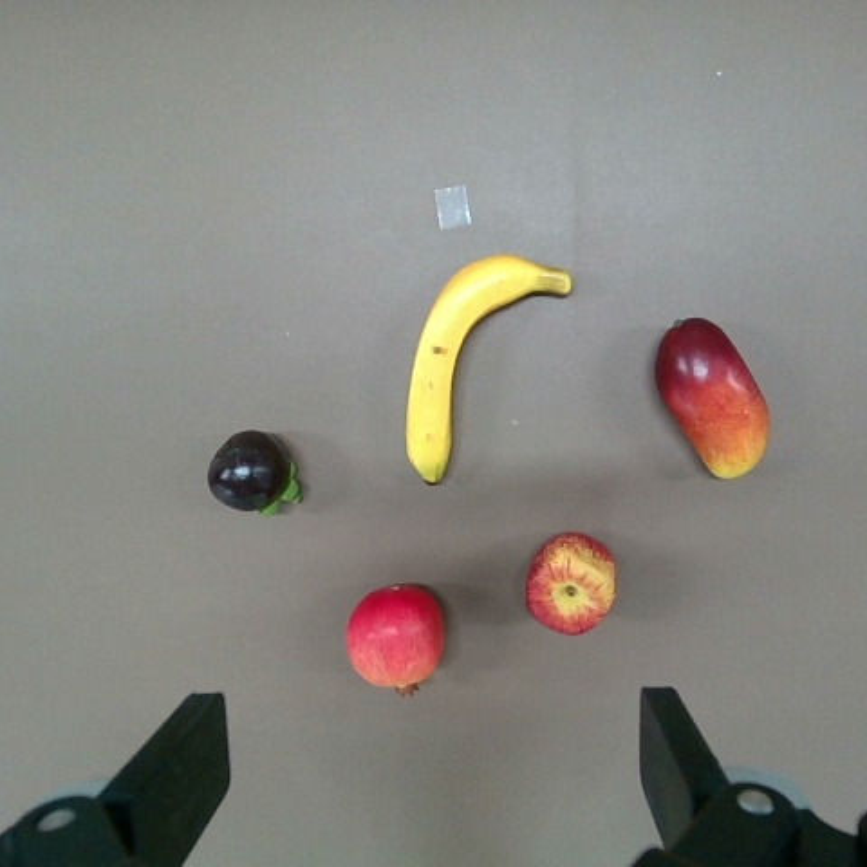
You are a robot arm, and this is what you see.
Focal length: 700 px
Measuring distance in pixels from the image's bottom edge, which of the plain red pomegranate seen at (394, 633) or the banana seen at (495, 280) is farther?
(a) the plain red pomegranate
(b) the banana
(b)

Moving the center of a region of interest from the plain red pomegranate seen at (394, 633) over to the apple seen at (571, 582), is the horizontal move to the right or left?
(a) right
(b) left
(a)

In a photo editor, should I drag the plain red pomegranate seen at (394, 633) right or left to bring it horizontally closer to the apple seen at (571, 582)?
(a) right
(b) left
(a)

